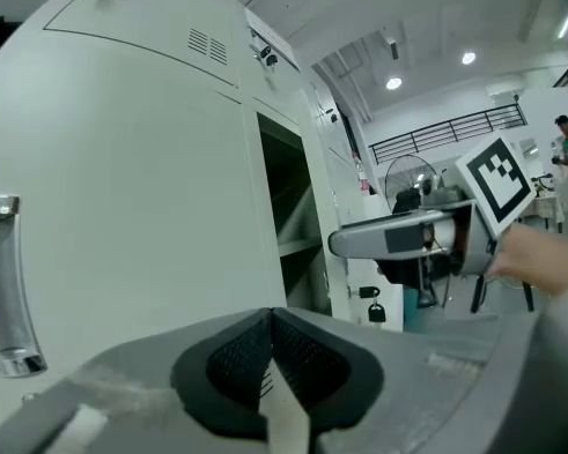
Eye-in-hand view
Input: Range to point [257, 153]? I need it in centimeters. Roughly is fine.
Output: 21 centimeters
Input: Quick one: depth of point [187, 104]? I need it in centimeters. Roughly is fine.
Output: 14 centimeters
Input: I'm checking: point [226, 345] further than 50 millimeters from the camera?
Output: yes
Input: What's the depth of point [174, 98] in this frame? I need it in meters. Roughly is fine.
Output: 0.13 meters
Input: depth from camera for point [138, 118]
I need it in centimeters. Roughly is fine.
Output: 10 centimeters
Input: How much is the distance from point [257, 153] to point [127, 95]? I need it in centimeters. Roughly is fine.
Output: 16 centimeters
